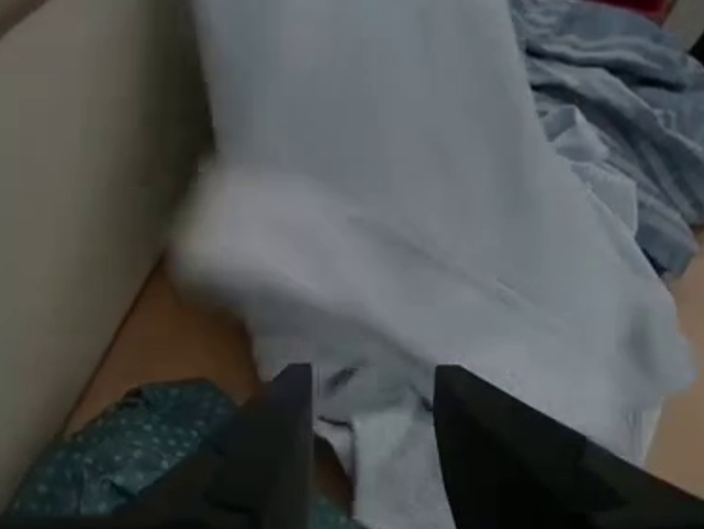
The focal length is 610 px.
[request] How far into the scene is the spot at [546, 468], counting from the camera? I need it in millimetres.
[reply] 69
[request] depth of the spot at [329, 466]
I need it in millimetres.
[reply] 304
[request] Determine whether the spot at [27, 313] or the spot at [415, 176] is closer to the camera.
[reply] spot at [27, 313]
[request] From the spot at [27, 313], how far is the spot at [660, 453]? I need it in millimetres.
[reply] 349
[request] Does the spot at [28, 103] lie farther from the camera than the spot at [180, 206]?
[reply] nope
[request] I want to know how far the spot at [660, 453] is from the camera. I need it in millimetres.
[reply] 362
